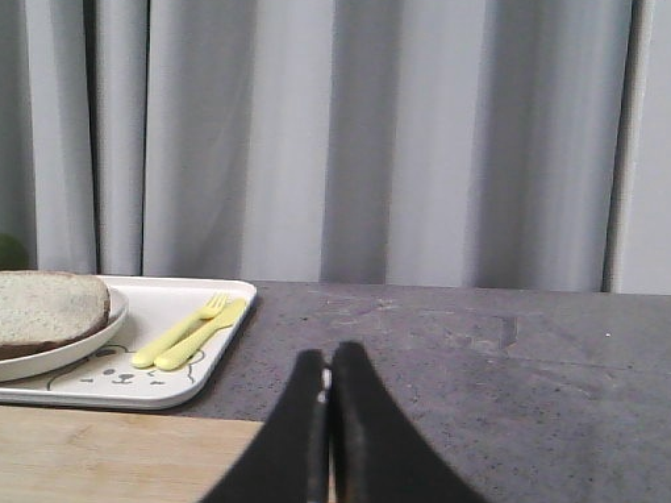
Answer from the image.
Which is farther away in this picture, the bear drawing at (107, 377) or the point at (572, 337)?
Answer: The point at (572, 337) is further away.
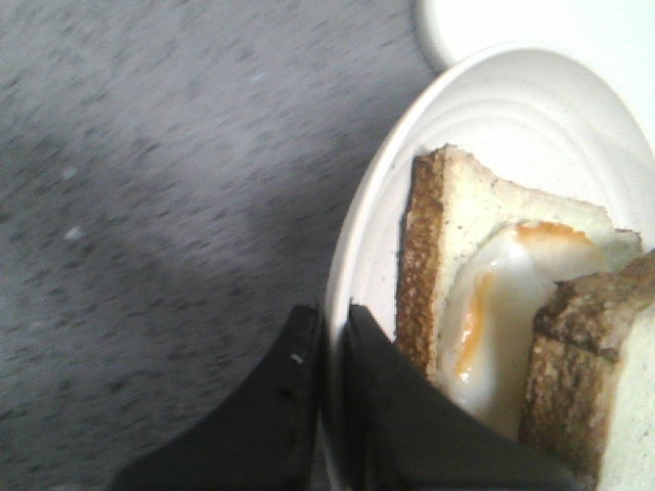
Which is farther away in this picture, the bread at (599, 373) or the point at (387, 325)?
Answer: The point at (387, 325) is further away.
